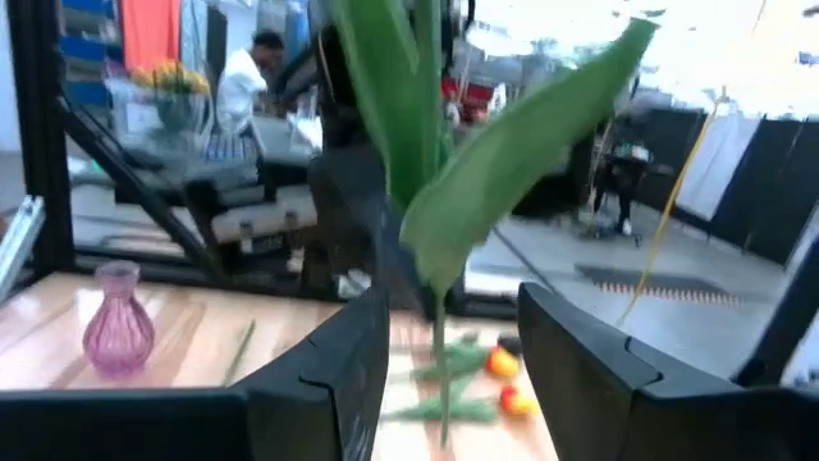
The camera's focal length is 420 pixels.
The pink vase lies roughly 0.434 meters from the fingertips.
